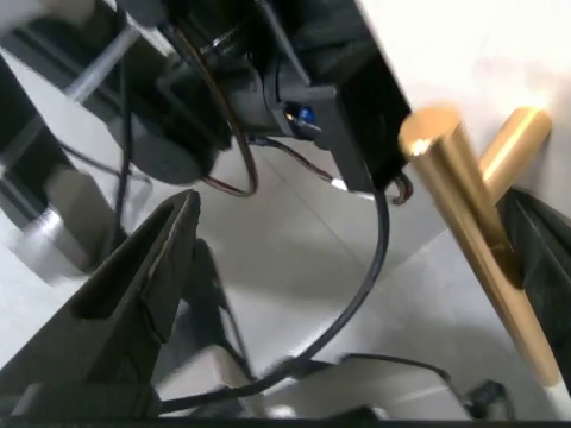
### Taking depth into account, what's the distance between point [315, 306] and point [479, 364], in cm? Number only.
36.4

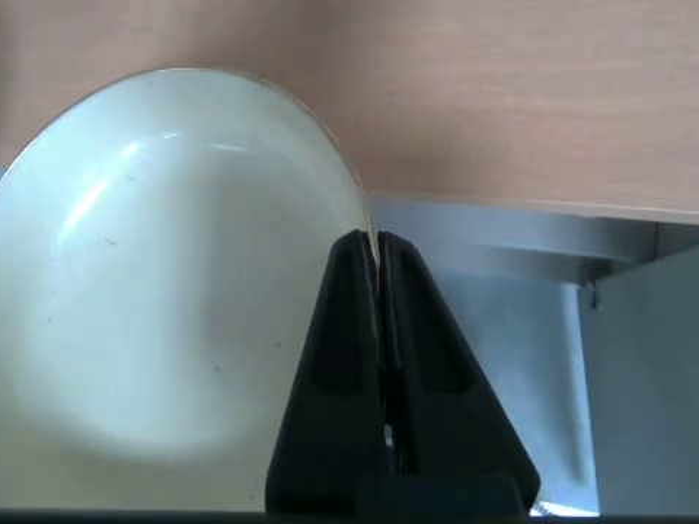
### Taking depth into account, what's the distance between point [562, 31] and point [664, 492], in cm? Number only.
45.0

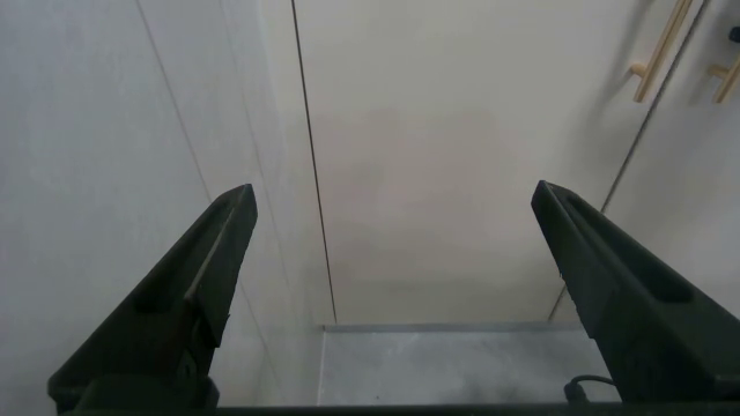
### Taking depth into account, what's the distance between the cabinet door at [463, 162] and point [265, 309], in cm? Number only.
28.4

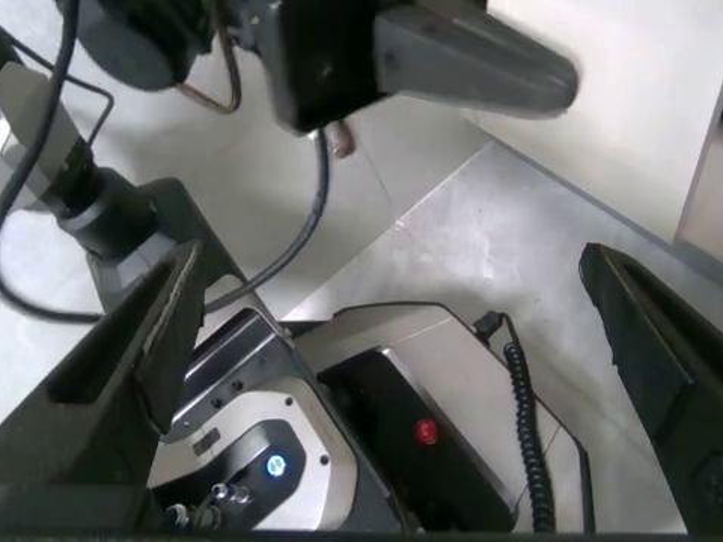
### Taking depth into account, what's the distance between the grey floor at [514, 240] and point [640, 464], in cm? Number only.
41.4

